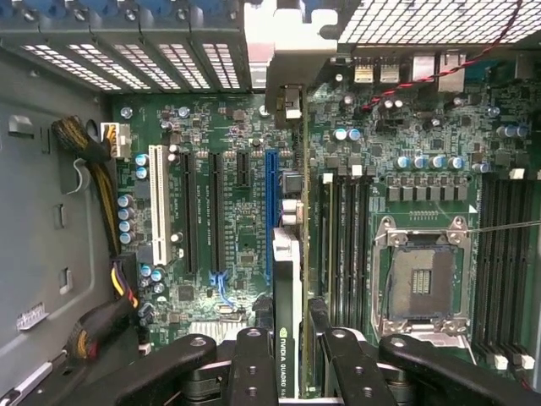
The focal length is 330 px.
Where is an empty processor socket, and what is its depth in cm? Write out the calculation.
Pixel: (420, 278)
Edge pixels: (422, 246), (422, 319)
Size in the image = 319 - 246 = 73 px
True size ≈ 5.8 cm
Distance = focal length × true size / size in the image = 330 × 5.8 / 73 = 26.2 cm
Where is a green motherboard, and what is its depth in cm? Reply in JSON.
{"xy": [228, 228], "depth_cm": 25.3}
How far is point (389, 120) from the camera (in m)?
0.235
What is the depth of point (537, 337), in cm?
26.0
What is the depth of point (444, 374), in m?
0.085
